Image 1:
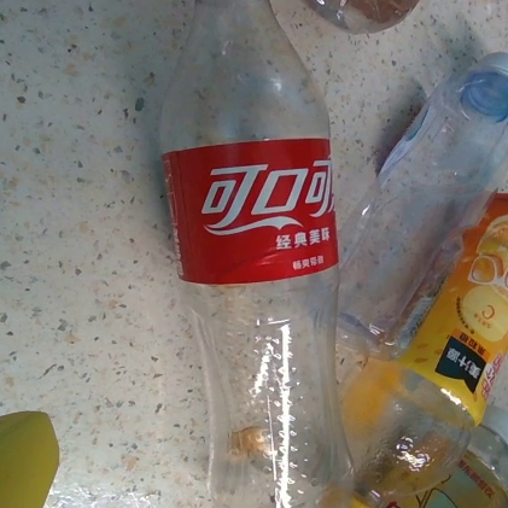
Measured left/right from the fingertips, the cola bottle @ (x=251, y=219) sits 12 mm to the left.
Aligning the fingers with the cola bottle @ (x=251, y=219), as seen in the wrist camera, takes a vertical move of 18 mm up.
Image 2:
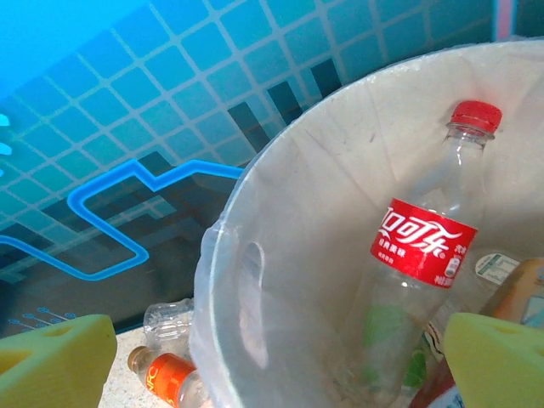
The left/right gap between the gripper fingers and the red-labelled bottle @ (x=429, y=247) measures 100 mm to the right.
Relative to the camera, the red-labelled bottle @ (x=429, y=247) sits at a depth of 217 mm.
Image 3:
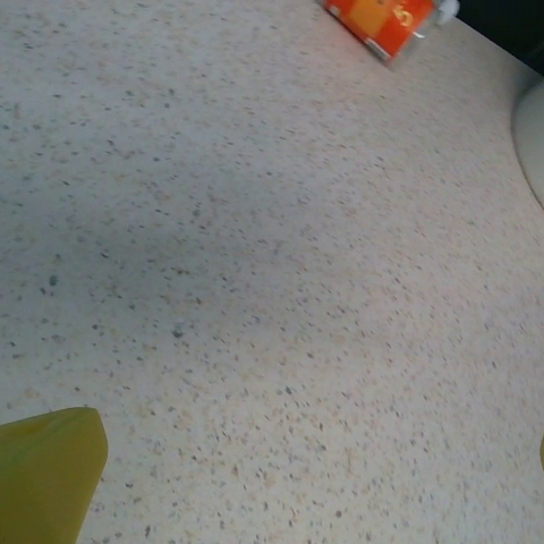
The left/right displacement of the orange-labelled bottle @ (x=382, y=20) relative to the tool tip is 47 mm to the right.
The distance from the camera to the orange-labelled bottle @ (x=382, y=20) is 359 mm.
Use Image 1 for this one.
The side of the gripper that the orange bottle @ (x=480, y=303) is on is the right.
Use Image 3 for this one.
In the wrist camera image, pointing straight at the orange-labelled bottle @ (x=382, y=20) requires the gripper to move up.
